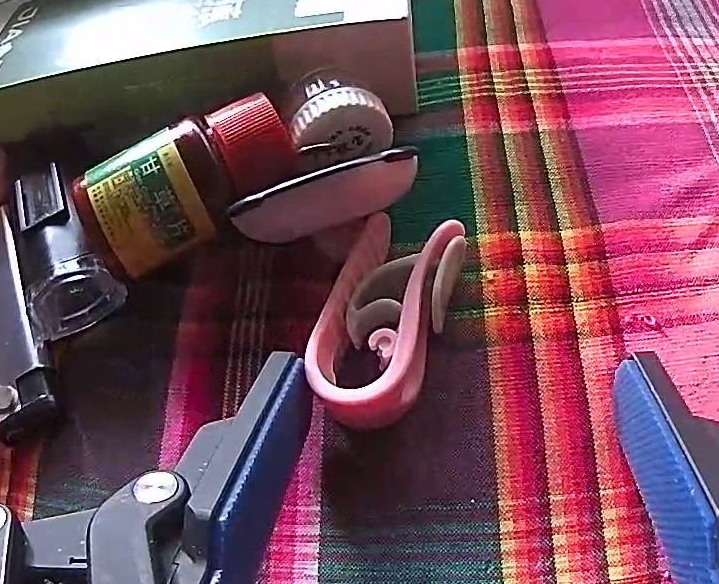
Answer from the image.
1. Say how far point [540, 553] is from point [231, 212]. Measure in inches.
About 3.9 in.
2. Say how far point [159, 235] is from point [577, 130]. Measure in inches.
About 4.6 in.
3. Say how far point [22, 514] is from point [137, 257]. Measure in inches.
About 3.0 in.
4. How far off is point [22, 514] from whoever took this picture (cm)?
About 13.5 cm.
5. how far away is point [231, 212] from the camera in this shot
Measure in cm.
About 14.1 cm.
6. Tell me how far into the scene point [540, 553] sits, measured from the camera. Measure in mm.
About 111 mm.
